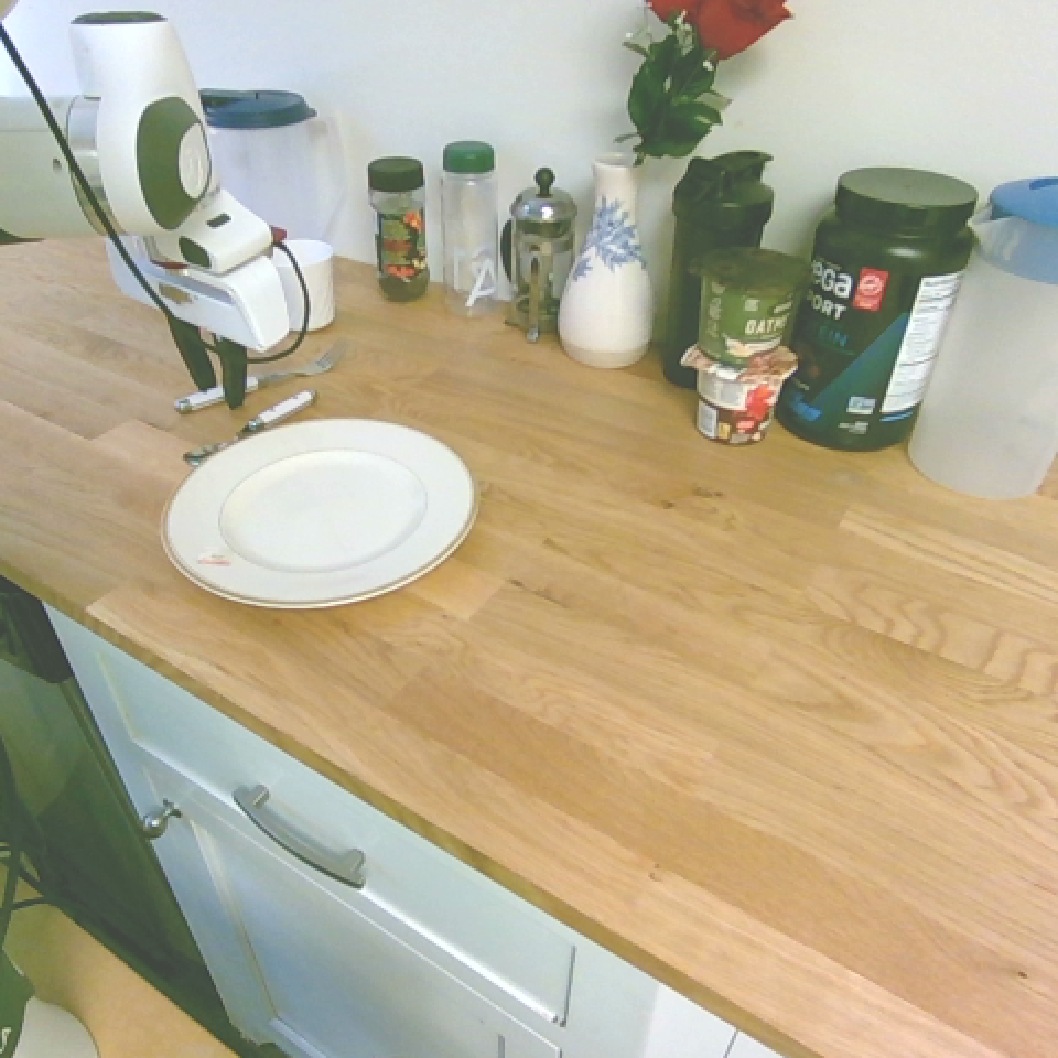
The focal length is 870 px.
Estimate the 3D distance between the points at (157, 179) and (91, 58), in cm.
10.2
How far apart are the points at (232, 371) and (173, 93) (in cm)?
25.3
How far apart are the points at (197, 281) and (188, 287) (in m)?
0.016
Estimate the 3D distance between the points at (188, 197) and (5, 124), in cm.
12.1
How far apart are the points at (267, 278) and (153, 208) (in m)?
0.139
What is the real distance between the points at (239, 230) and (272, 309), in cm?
6.9
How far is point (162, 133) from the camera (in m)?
0.595
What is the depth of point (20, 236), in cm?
63.0
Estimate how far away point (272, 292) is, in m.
0.744
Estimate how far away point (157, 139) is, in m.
0.592
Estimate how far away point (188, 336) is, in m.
0.842
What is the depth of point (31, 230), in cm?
62.1
